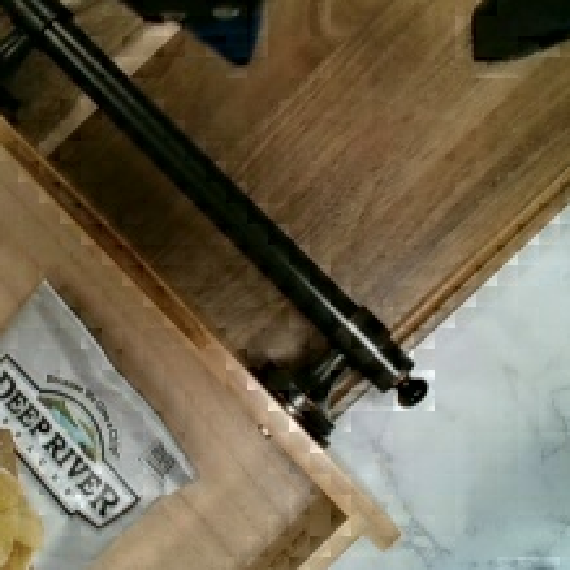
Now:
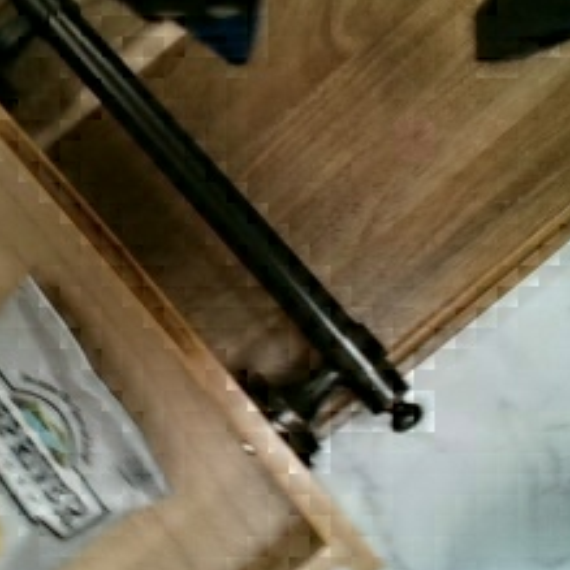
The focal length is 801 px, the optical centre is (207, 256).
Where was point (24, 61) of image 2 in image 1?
[23, 71]
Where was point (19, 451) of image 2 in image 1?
[51, 448]
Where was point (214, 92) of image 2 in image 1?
[209, 88]
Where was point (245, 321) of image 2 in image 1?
[254, 309]
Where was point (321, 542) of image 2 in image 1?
[342, 517]
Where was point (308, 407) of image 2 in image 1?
[319, 389]
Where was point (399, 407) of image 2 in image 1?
[405, 383]
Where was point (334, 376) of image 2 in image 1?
[341, 358]
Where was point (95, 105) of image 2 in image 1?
[93, 109]
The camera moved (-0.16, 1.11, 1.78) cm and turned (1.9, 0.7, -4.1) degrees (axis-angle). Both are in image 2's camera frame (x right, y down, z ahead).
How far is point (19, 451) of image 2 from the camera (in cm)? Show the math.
Same point in image 1: (51, 448)
Lens distortion: small
Without the rotation = (51, 448) rotated by (-1.9, -0.7, 4.1) degrees = (25, 465)
Shift in y = 465 − 451 = 14 px
Pixels from centre = 465 − 256 = 209 px
Depth = (focal length × move down − pixels from centre × move ahead) ÷ shift = (801 × 1.11 − 209 × 1.78) ÷ 14 = (889.11 − 372.02) ÷ 14 = 517.09 ÷ 14 = 36.9 cm
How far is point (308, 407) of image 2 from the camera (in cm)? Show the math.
Same point in image 1: (319, 389)
Lens distortion: small
Without the rotation = (319, 389) rotated by (-1.9, -0.7, 4.1) degrees = (299, 424)
Shift in y = 424 − 407 = 17 px
Pixels from centre = 424 − 256 = 168 px
Depth = (focal length × move down − pixels from centre × move ahead) ÷ shift = (801 × 1.11 − 168 × 1.78) ÷ 17 = (889.11 − 299.04) ÷ 17 = 590.07 ÷ 17 = 34.7 cm
